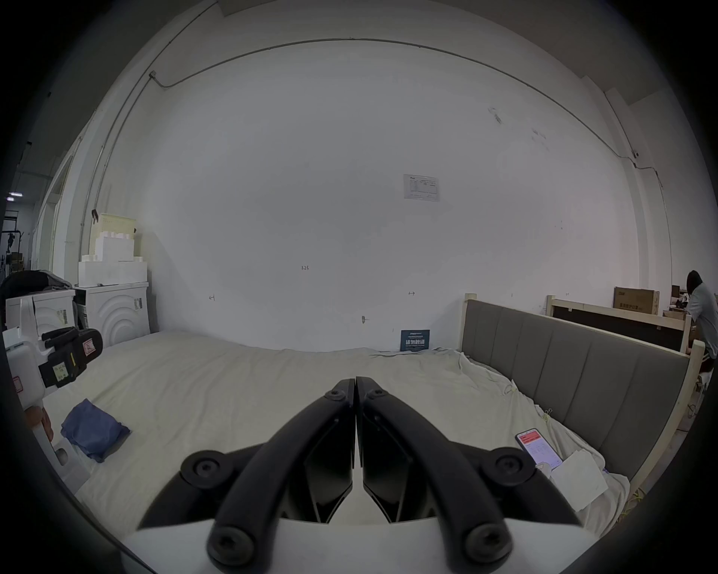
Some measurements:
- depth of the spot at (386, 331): 1195 millimeters.
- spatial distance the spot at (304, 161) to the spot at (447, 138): 961 millimeters.
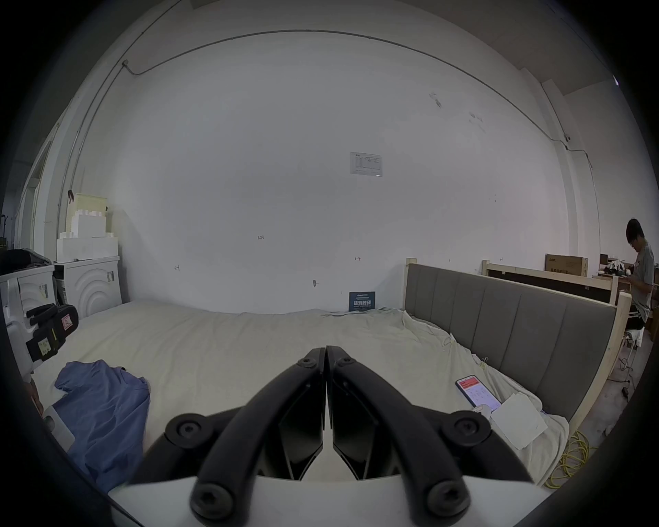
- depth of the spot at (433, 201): 1250 millimeters.
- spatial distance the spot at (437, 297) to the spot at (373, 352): 419 millimeters.
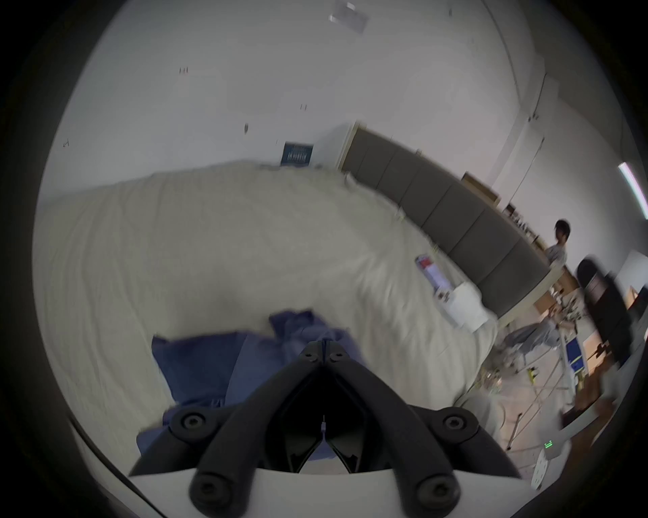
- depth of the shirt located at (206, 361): 229 millimeters.
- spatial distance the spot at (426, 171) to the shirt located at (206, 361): 882 millimeters.
